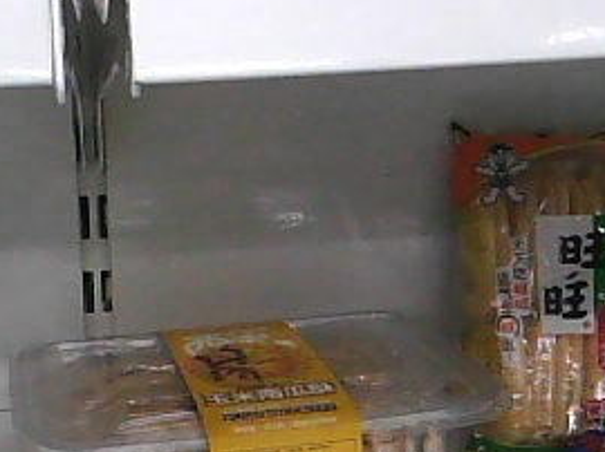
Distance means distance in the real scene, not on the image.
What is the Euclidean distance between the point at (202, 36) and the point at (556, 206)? 16.7 inches
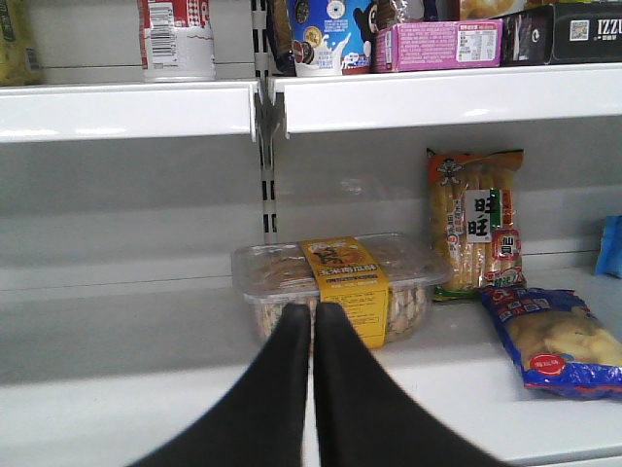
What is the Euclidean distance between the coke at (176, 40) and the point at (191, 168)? 13.5 inches
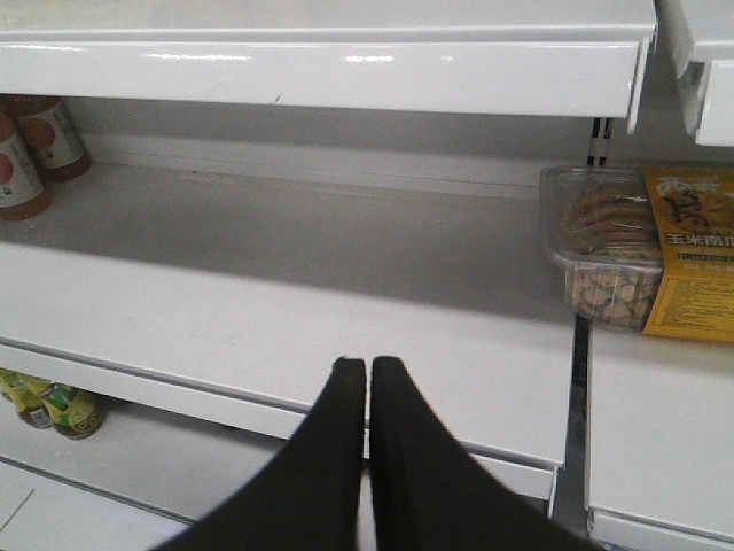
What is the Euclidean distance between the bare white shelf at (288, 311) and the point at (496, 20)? 14.8 inches
